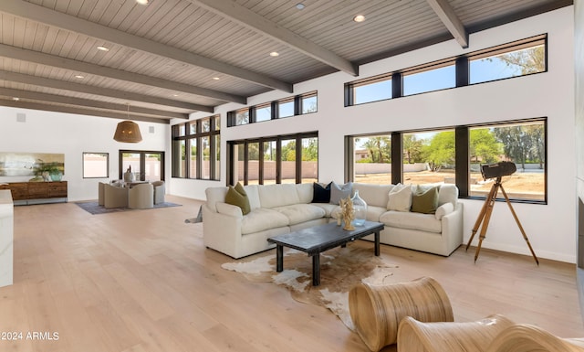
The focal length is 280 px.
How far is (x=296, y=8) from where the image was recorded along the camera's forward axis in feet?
12.0

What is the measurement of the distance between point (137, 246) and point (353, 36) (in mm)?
4702

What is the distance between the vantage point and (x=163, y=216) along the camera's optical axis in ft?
22.2

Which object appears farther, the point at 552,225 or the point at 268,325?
the point at 552,225

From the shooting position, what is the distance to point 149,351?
185 cm

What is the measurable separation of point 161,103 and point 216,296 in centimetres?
721

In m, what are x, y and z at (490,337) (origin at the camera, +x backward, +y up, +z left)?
(-1.35, -0.78, -0.95)

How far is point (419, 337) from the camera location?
54.0 inches

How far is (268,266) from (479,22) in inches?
180

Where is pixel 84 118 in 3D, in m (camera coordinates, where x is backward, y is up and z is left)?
(-9.62, 1.98, 7.14)

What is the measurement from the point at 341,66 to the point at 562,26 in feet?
10.00

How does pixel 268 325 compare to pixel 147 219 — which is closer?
pixel 268 325

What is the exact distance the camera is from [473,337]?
52.8 inches

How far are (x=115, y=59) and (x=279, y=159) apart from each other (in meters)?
4.09

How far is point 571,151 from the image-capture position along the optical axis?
3.55m

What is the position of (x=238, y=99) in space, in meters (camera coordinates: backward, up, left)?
(-8.11, 2.22, 1.55)

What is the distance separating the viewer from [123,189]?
801cm

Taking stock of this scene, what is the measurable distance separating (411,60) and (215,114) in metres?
6.38

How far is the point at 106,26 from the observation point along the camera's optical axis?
13.0ft

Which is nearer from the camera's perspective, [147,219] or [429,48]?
[429,48]

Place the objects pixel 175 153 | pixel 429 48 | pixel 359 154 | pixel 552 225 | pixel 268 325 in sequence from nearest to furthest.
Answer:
1. pixel 268 325
2. pixel 552 225
3. pixel 429 48
4. pixel 359 154
5. pixel 175 153

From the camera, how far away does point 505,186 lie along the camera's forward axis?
14.1 ft

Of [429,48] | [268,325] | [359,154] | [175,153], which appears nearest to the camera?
[268,325]
